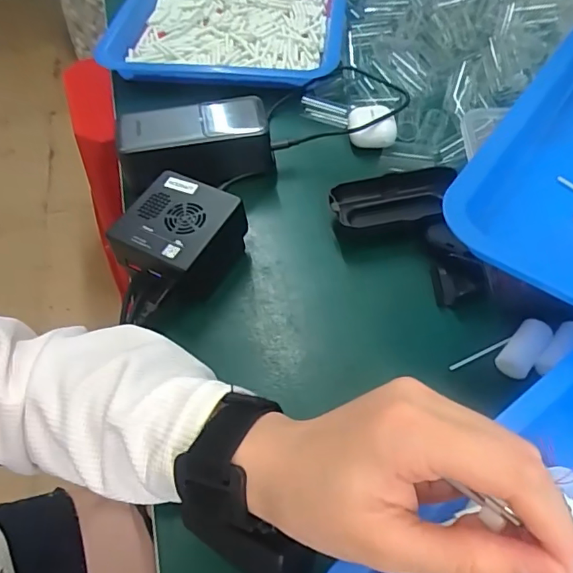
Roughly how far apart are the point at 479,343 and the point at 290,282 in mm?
144

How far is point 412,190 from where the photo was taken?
42.5 cm

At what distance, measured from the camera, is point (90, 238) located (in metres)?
1.43

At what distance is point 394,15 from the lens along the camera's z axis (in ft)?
1.89

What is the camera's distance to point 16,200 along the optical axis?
4.766 ft

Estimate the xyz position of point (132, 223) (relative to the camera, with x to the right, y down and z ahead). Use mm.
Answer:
(-110, -45, 355)

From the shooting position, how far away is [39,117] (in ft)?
5.44

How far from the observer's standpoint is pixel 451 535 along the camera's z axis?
0.17 m

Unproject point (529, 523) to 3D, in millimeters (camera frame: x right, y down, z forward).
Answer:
(75, 73, 154)

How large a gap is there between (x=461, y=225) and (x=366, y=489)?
0.598 feet

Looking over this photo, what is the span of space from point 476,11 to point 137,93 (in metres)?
0.41

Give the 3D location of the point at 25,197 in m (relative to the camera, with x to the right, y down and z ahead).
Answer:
(-0.750, -0.256, 1.428)

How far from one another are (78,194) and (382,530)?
4.549ft

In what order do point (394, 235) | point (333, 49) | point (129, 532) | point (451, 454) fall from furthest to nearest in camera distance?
point (333, 49)
point (129, 532)
point (394, 235)
point (451, 454)

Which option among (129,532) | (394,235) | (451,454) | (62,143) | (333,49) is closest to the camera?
(451,454)

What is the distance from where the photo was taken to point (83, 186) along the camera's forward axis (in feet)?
4.56

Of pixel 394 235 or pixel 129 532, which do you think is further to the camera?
pixel 129 532

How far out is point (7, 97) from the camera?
5.559 ft

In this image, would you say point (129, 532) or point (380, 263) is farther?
point (129, 532)

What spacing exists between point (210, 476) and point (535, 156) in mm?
299

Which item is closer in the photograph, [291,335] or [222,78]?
[291,335]

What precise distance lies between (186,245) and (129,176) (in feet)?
0.42

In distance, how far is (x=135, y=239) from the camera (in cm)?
34.9
